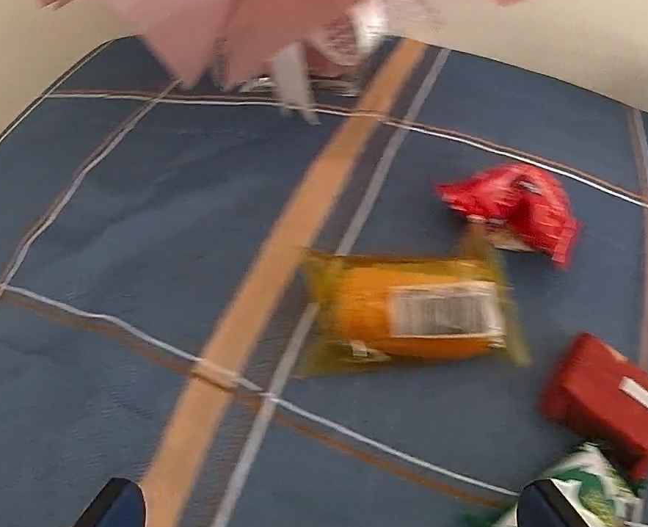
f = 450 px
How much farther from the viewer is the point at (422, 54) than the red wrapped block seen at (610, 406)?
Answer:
about 9.1 inches
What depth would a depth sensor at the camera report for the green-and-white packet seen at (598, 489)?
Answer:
about 5.9 inches
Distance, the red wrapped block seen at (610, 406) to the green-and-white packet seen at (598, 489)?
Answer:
about 1.6 inches
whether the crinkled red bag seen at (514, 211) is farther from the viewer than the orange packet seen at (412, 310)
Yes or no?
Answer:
yes
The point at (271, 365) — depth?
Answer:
about 8.7 inches
